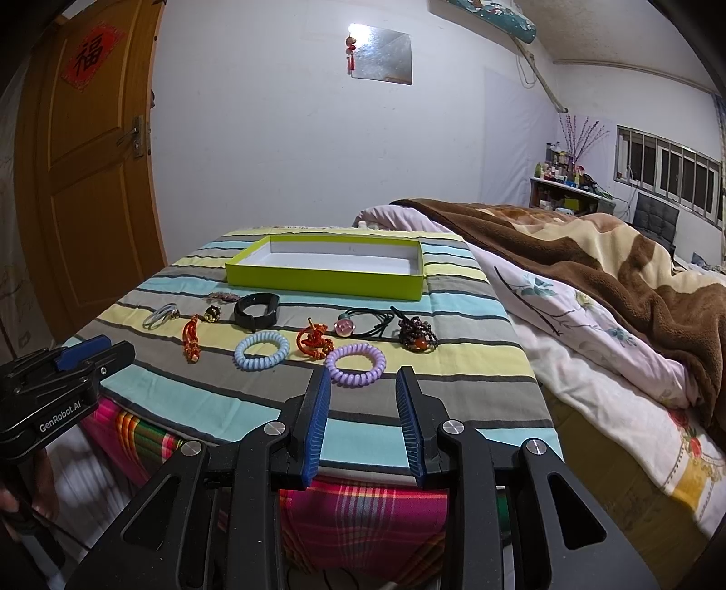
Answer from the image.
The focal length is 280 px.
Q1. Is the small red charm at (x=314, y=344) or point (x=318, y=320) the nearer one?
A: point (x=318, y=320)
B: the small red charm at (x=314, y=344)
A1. B

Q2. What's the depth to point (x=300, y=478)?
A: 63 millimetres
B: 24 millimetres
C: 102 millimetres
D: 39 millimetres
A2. A

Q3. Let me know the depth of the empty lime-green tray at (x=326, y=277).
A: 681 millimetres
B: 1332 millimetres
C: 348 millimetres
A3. C

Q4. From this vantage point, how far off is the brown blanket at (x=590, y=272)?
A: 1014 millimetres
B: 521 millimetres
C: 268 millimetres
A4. B

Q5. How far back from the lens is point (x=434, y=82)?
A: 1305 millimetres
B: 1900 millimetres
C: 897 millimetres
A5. A

